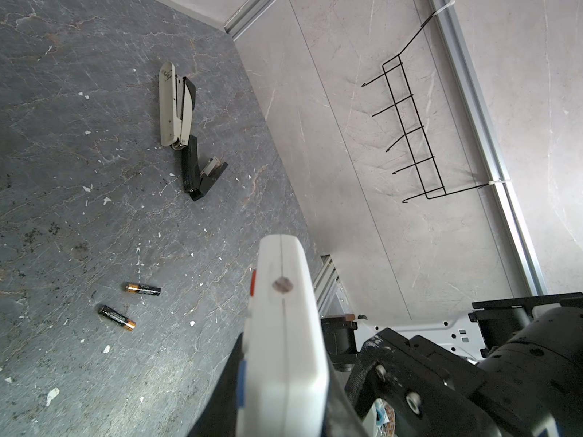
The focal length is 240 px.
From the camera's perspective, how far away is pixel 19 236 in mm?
236

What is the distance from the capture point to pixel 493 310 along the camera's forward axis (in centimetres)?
39.6

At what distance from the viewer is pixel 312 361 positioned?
2.36 inches

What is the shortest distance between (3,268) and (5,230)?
0.114ft

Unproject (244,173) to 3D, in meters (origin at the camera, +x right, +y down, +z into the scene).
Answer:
(-0.113, -0.102, 0.569)

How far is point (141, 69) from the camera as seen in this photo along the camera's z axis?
0.402m

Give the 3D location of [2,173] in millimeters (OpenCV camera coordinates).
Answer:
(-298, -43, 235)

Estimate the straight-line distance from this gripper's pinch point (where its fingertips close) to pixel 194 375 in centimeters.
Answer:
33.5

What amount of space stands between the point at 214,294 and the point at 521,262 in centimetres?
68.9

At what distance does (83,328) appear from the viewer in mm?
264

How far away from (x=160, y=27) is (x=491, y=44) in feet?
2.252

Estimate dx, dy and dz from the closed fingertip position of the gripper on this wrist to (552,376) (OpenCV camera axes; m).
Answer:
(0.139, 0.029, 0.041)

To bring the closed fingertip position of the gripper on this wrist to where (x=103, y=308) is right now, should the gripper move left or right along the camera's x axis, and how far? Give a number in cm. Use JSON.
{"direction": "left", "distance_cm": 21.1}

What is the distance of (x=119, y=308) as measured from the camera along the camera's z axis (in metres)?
0.296

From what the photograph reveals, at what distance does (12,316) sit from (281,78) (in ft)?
2.400

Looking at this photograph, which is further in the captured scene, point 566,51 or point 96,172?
point 566,51

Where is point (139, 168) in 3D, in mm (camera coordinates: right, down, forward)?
(-232, -72, 357)

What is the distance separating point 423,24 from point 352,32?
159mm

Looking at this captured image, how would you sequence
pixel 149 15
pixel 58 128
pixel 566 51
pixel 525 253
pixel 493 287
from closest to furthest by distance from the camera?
pixel 58 128 → pixel 149 15 → pixel 566 51 → pixel 525 253 → pixel 493 287

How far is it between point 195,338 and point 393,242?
58.5 cm

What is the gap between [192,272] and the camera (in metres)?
0.392

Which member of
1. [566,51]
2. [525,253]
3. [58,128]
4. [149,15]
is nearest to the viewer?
[58,128]

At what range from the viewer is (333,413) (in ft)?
0.215

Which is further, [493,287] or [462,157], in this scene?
[493,287]

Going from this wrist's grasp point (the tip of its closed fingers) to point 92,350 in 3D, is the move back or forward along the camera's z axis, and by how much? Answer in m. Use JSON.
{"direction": "forward", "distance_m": 0.169}

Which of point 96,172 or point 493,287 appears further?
point 493,287

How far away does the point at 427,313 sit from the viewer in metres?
0.764
